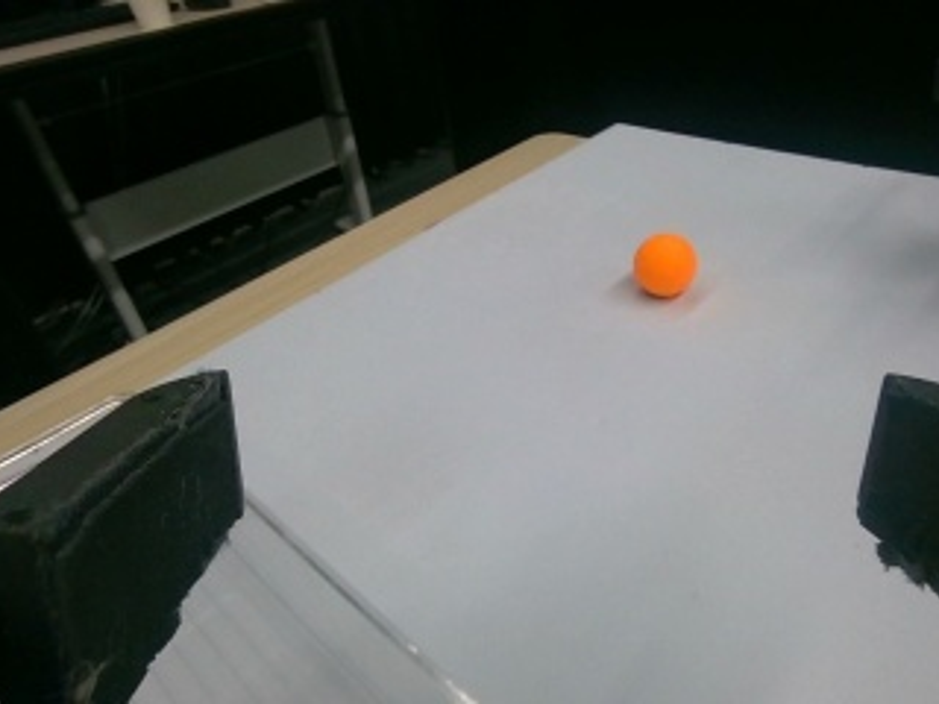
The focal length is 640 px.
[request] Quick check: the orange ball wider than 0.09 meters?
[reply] no
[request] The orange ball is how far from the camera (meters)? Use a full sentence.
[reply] The depth of the orange ball is 0.40 meters.
